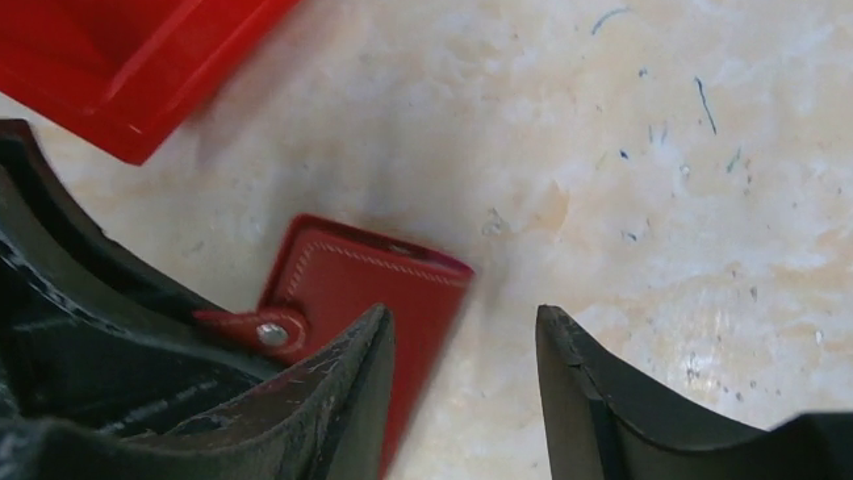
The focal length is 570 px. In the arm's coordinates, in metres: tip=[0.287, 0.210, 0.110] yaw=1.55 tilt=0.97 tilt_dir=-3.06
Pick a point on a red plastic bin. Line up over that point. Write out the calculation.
Red plastic bin: at (121, 23)
Spot straight below the gripper: (504, 304)
Gap right in the image ~ -0.185 m
Gap up in the image ~ 0.132 m
Image right, in the arm's axes = (cos(yaw), sin(yaw)) = (cos(1.55), sin(1.55)) = (0.021, 1.000)
Image up, in the arm's axes = (-sin(yaw), cos(yaw)) = (-1.000, 0.021)
Move = gap right * image right + gap up * image up = -0.185 * (0.021, 1.000) + 0.132 * (-1.000, 0.021) = (-0.136, -0.182) m
Goal = tip + move = (0.287, 0.210) + (-0.136, -0.182) = (0.151, 0.028) m
Length of the move = sqrt((-0.136)**2 + (-0.182)**2) = 0.227 m
Already lined up (within 0.02 m)? 0.227 >= 0.02, so no
